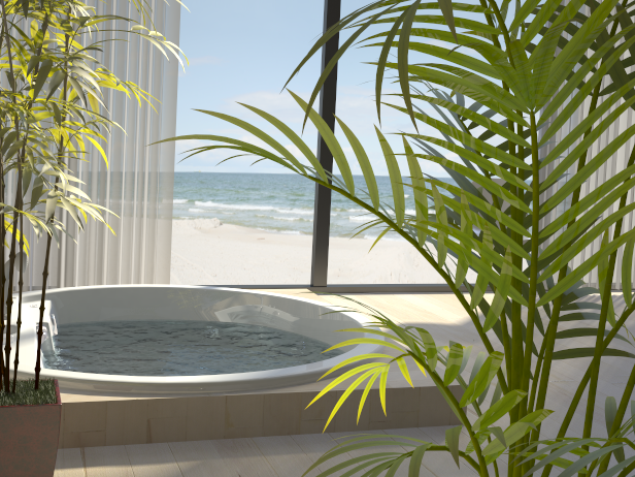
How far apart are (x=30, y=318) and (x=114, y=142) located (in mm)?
1272

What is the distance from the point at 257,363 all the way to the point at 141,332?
643mm

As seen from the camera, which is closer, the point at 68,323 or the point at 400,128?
the point at 68,323

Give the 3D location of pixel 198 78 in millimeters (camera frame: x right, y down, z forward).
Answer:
(-1954, -2613, 14840)

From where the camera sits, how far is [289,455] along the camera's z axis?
8.22 ft

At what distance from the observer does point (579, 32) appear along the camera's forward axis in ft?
3.27

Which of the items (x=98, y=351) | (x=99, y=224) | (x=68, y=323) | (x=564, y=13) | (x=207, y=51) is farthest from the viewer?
(x=207, y=51)

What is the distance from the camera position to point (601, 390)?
332 cm

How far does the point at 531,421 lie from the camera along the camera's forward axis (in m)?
1.02

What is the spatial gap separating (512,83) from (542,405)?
56 cm

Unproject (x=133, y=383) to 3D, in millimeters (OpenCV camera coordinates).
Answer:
(-512, 402, 2565)

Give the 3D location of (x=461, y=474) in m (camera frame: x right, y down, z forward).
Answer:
(0.38, 0.62, 2.43)

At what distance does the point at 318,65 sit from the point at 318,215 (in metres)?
10.6

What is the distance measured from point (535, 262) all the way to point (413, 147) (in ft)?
48.0

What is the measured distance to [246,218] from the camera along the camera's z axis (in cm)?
1531

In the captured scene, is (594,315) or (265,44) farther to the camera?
(265,44)

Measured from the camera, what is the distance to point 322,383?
9.07ft

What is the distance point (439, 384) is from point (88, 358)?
2470mm

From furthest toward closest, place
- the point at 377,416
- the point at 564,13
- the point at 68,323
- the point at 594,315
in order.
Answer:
the point at 68,323 → the point at 377,416 → the point at 594,315 → the point at 564,13

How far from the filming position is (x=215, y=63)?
14.9 m

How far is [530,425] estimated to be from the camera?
3.30 ft

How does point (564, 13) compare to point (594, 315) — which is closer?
point (564, 13)

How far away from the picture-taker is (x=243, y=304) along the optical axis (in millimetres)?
4039
